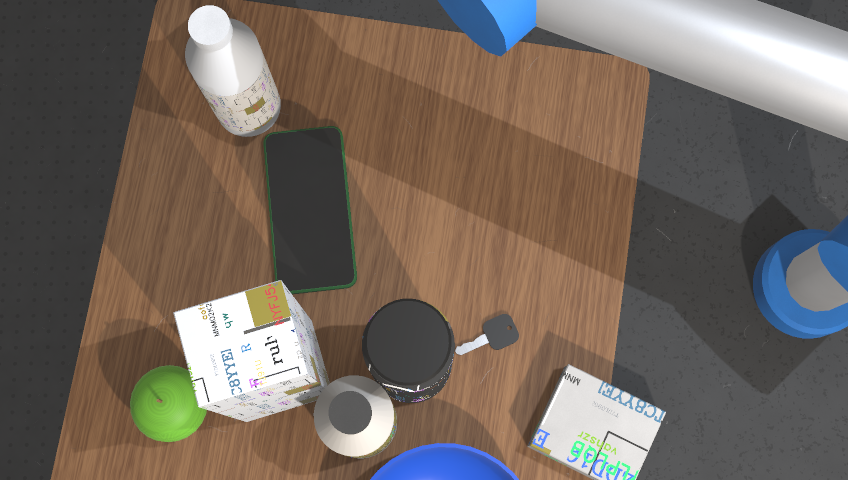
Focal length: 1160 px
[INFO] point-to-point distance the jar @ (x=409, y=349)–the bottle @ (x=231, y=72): 10 inches
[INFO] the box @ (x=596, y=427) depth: 36 inches
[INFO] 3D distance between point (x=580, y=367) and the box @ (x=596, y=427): 2 inches
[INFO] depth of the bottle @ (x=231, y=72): 34 inches
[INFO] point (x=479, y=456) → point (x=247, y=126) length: 13 inches
